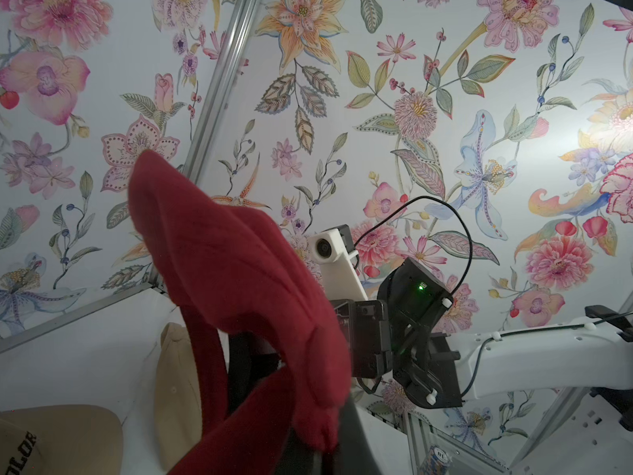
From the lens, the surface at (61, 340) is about 48.1 cm away.
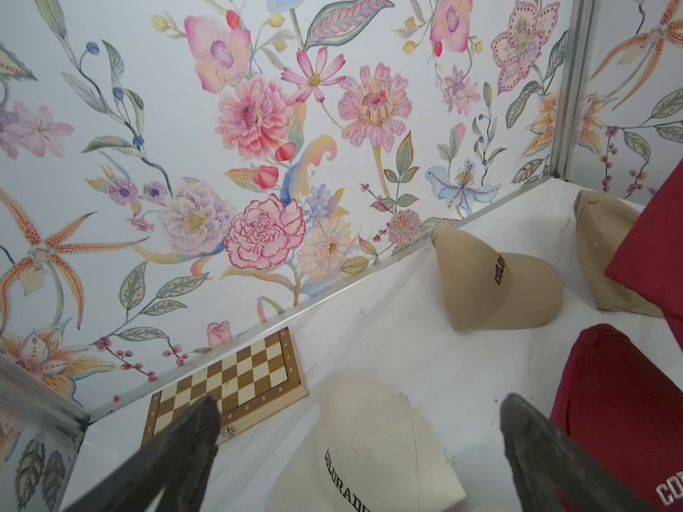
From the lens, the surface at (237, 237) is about 53.0 cm away.
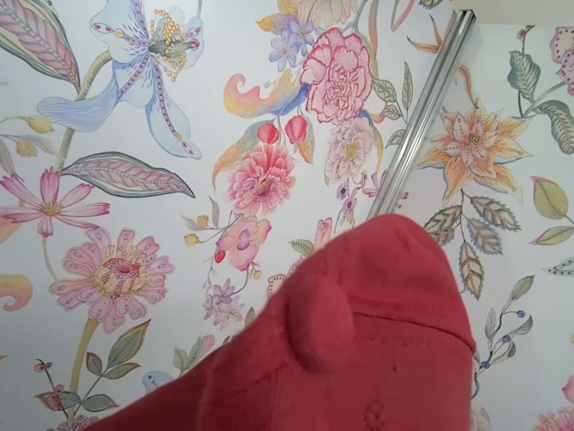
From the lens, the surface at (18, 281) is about 44.0 cm away.
